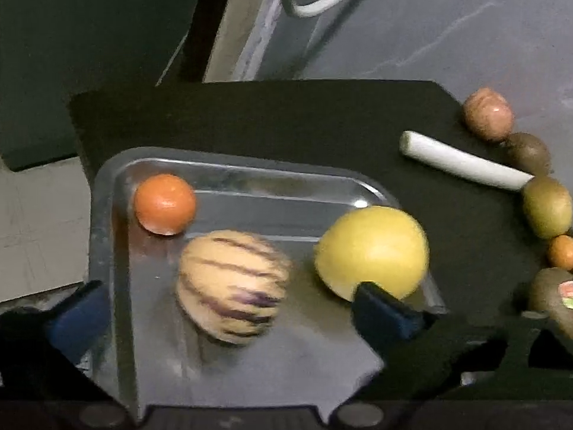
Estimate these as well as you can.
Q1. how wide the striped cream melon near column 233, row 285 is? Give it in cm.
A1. 4.7 cm

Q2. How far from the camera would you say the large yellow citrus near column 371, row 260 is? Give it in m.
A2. 0.219 m

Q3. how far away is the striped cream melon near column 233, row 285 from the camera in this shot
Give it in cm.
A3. 17.8 cm

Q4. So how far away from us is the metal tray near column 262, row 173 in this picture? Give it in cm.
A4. 28.8 cm

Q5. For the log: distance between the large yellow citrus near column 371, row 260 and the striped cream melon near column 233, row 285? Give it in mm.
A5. 83 mm

